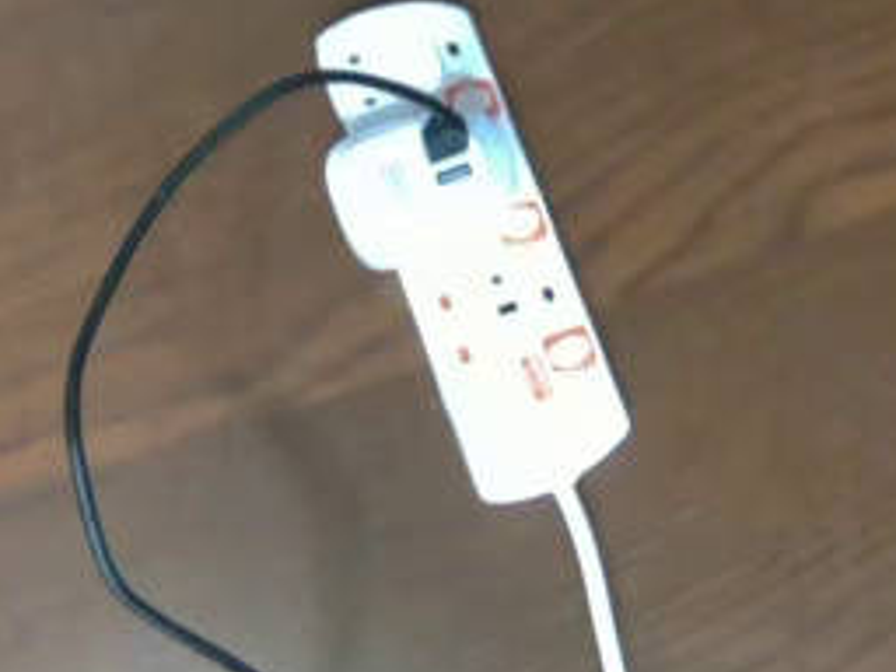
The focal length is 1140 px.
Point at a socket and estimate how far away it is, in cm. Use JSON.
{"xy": [505, 327], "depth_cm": 44.7}
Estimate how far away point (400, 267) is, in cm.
45.3
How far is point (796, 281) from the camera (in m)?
0.472
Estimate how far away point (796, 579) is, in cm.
45.3
